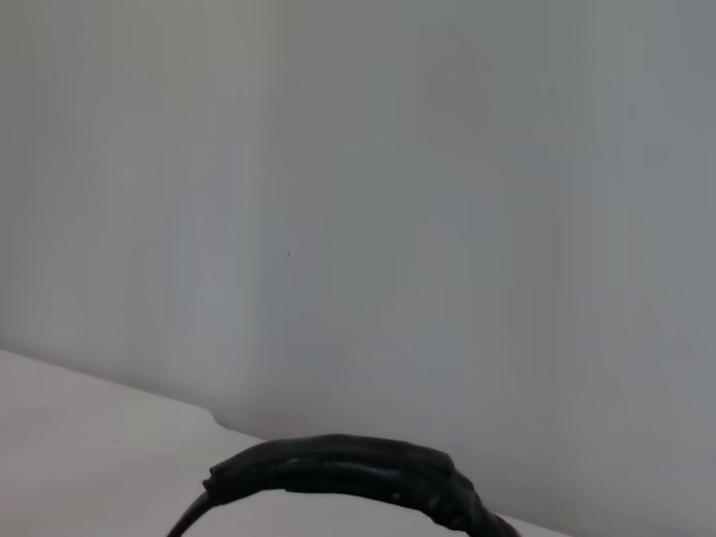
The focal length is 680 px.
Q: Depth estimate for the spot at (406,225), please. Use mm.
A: 506 mm.
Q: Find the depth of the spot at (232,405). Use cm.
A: 62.8 cm.
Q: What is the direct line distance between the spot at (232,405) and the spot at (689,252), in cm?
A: 40.9 cm.
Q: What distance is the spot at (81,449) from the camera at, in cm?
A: 52.9 cm.
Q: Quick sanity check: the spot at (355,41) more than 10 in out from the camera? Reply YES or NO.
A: YES.
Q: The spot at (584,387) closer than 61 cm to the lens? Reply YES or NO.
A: YES.
